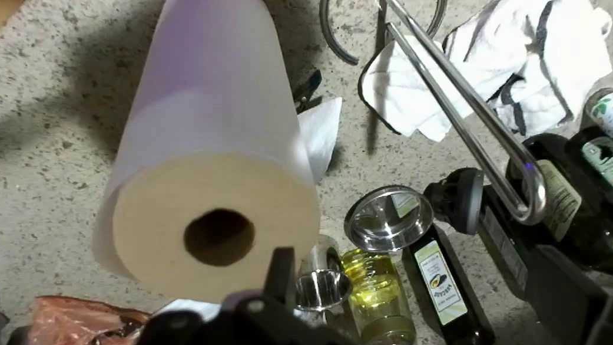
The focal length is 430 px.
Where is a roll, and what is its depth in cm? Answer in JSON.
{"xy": [211, 196], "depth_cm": 23.2}
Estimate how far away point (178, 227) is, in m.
0.24
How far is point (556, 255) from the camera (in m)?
0.15
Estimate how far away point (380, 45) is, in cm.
49.1
